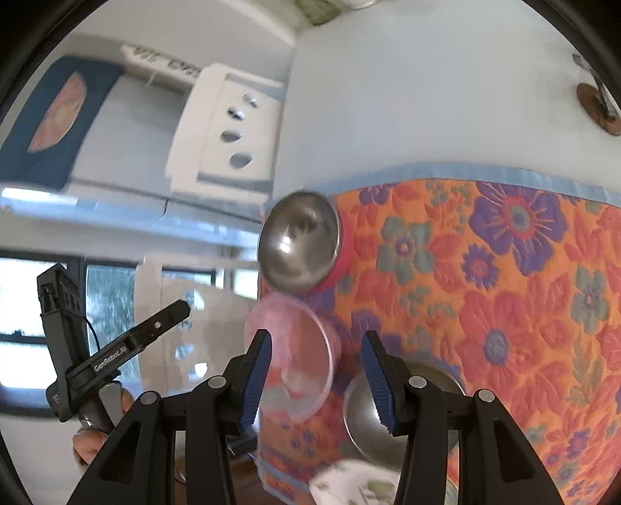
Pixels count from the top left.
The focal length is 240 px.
Measured from the camera, the closer of the surface at (499, 235) and the surface at (295, 209) is the surface at (499, 235).
The surface at (341, 397) is at a depth of 10.8 inches.
Comparing the surface at (384, 390) with the surface at (406, 202), the object at greater depth is the surface at (406, 202).
